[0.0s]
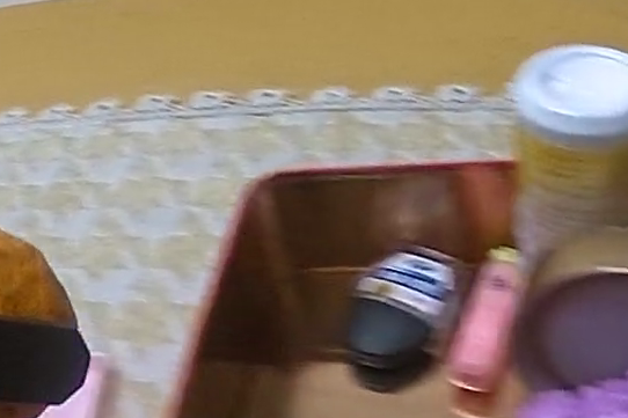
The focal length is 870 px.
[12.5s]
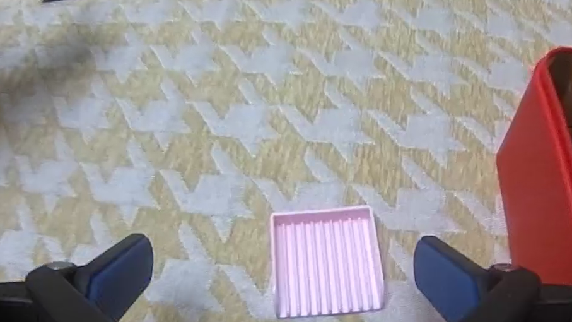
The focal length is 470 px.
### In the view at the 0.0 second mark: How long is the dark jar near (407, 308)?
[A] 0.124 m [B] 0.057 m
B

